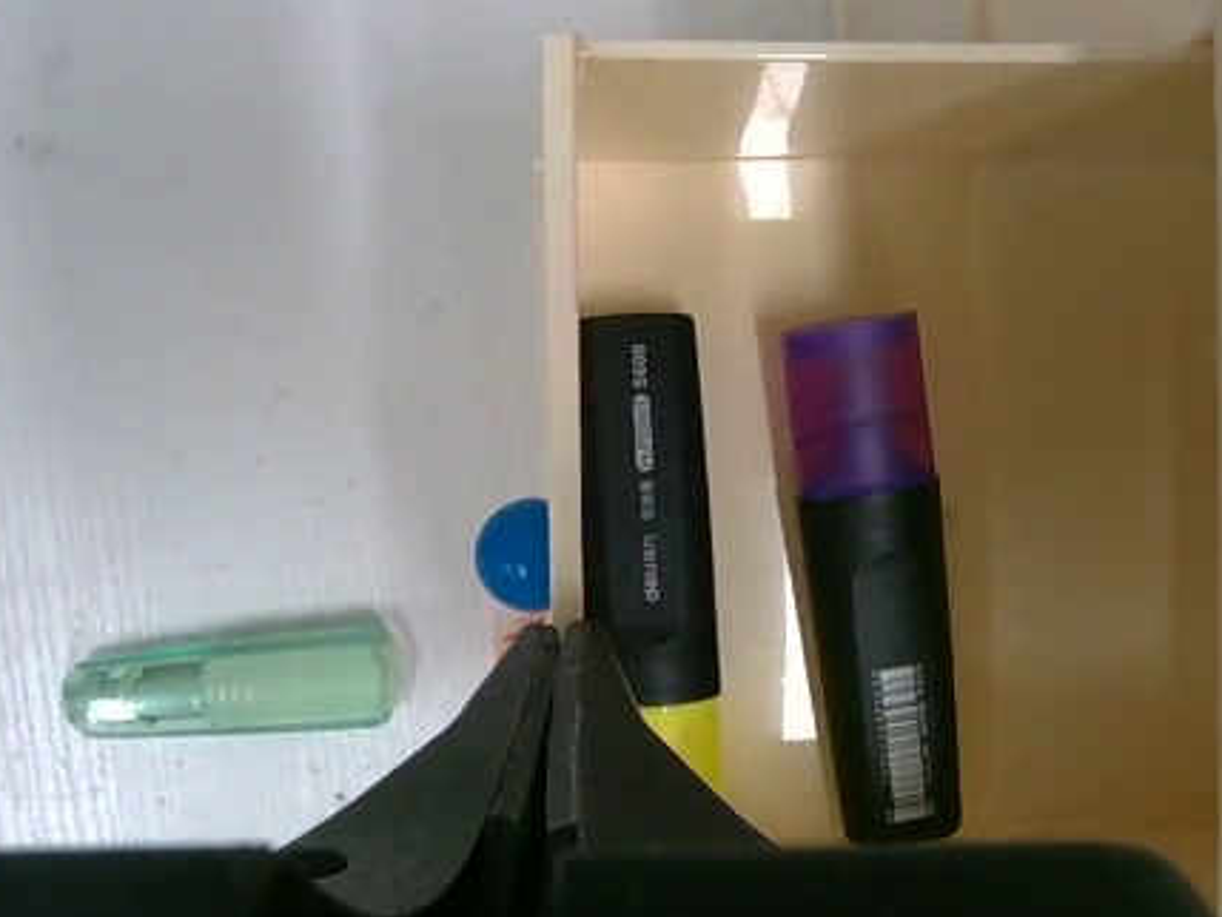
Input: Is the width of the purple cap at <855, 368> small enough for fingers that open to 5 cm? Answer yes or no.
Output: yes
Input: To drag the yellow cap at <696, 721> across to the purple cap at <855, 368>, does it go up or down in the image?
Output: up
